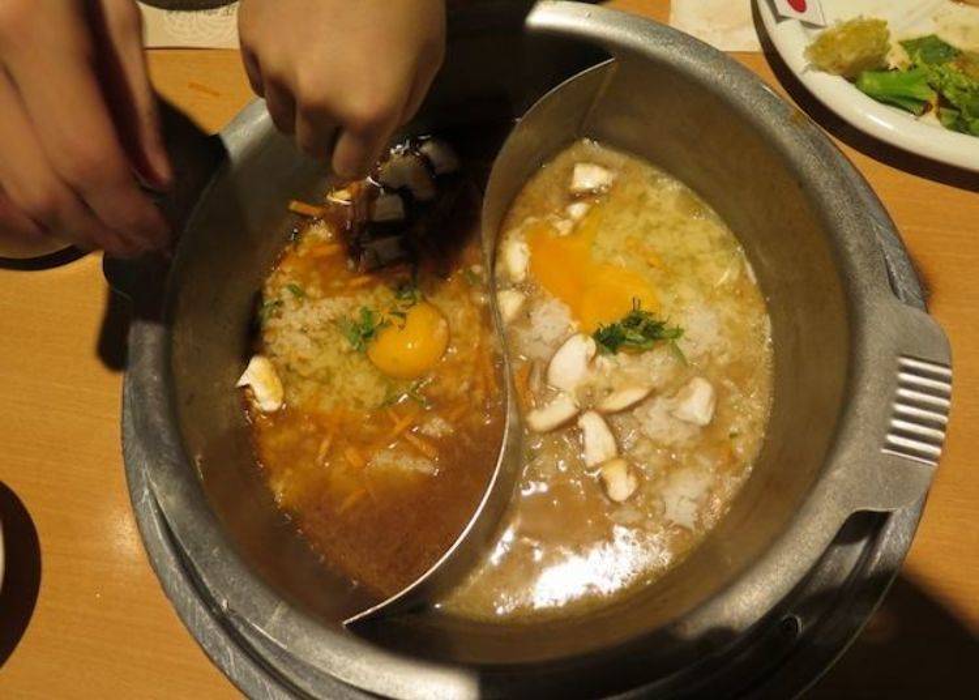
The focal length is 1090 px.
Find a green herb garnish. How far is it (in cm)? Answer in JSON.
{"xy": [635, 332], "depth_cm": 49.4}
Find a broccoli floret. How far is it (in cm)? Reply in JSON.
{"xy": [900, 89], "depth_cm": 51.3}
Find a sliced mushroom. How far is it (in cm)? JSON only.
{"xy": [571, 362], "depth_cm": 49.2}
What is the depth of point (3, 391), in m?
0.50
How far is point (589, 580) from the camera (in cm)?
46.7
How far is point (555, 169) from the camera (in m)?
0.54
